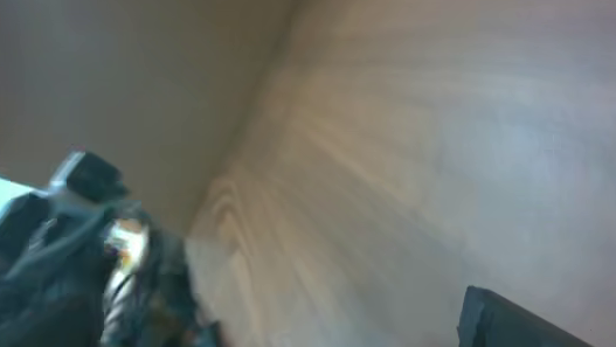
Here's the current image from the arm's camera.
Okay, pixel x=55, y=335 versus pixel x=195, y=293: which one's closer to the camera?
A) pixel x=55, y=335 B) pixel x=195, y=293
A
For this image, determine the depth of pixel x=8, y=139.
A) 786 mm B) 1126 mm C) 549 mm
A
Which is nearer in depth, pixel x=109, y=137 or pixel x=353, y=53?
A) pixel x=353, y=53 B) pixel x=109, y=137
A
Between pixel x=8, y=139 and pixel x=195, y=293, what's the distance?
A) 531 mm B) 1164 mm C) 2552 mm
A
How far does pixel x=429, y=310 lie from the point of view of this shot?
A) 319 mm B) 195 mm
A
